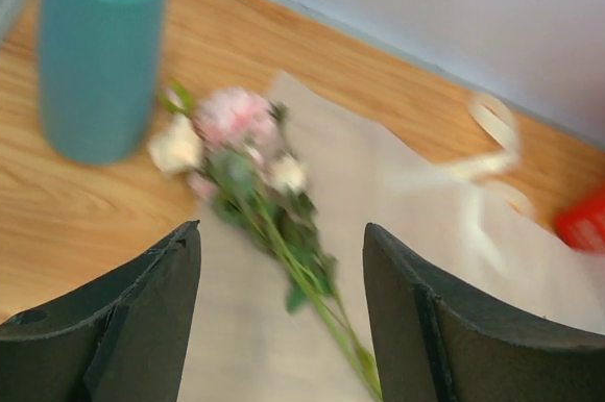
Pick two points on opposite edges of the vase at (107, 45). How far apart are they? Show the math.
True size ≈ 7.9 cm
Opposite edges: (38, 41), (159, 48)
Size in pixels = sqrt((159 - 38)^2 + (48 - 41)^2) = 121 px
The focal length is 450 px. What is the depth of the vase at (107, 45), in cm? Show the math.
Depth = focal length * true size / size in pixels = 450 * 7.9 / 121 = 29.4 cm
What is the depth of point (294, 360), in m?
0.43
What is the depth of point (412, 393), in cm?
9.1
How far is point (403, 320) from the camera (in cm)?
9.8
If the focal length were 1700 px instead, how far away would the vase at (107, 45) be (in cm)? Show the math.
Depth = focal length * true size / size in pixels = 1700 * 7.9 / 121 = 111.0 cm
